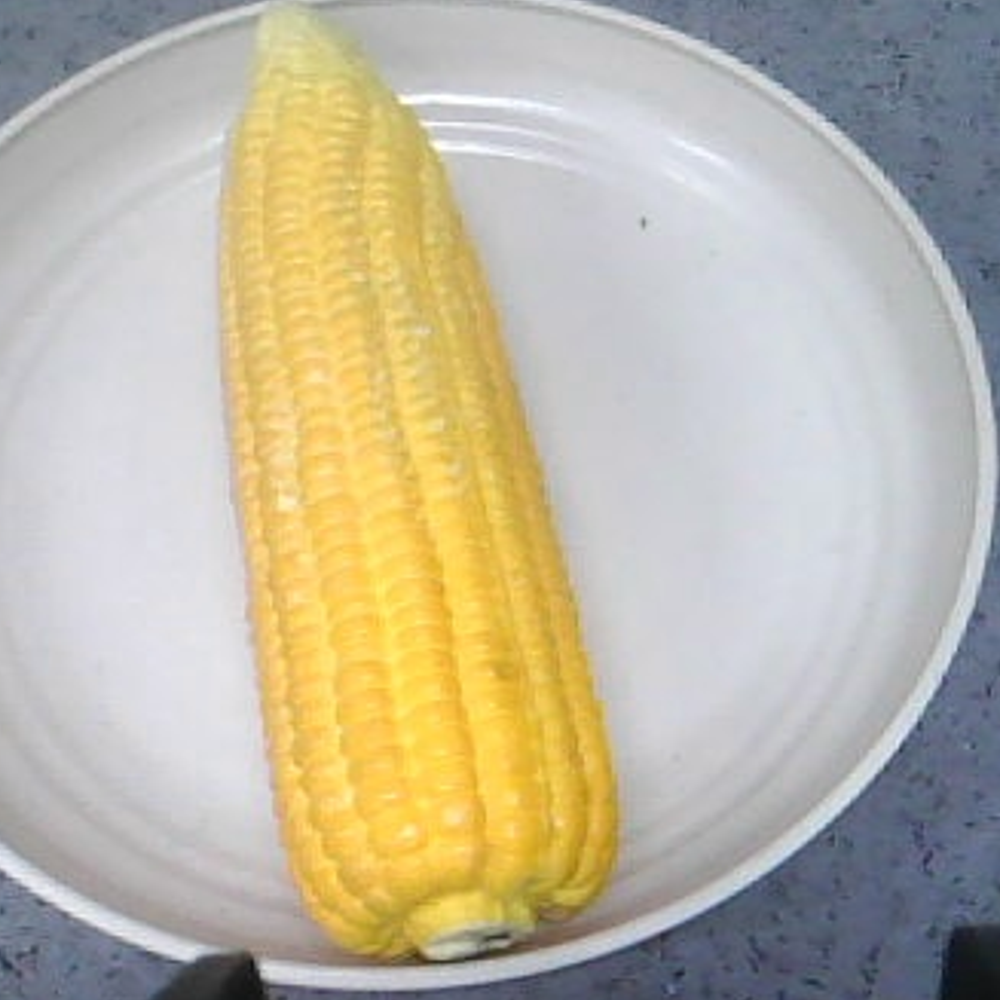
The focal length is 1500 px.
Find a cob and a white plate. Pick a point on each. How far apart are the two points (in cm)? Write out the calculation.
Cob: pixel (441, 778), depth ≈ 20.0 cm
White plate: pixel (747, 356), depth ≈ 28.4 cm
Gap across the image ≈ 8.8 cm
Depth gap = 28.4 - 20.0 = 8.4 cm
Straight-line distance = √(gap across the image² + depth gap²) = √(8.8² + 8.4²) = 12.2 cm
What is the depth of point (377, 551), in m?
0.214
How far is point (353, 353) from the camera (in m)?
0.229
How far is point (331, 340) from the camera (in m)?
0.230
